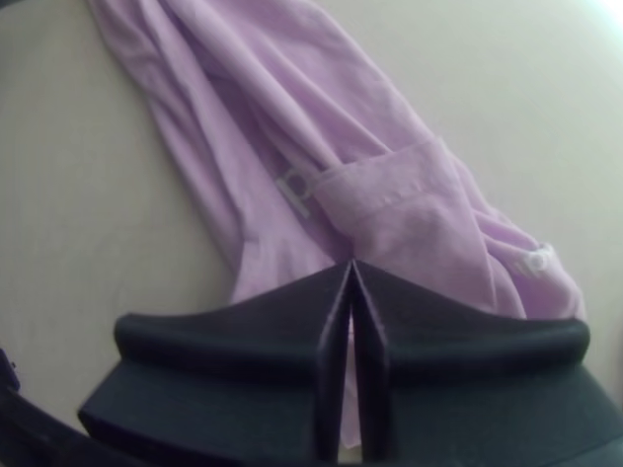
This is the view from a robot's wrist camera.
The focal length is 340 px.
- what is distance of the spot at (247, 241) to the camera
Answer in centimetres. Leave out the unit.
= 19.0
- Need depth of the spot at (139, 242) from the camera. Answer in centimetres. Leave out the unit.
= 21.0
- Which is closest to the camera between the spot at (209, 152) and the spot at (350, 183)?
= spot at (350, 183)
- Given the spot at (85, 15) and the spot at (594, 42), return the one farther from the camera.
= spot at (85, 15)
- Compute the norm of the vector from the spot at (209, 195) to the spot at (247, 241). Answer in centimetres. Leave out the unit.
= 4.1
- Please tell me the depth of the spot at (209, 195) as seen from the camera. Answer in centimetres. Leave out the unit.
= 20.5
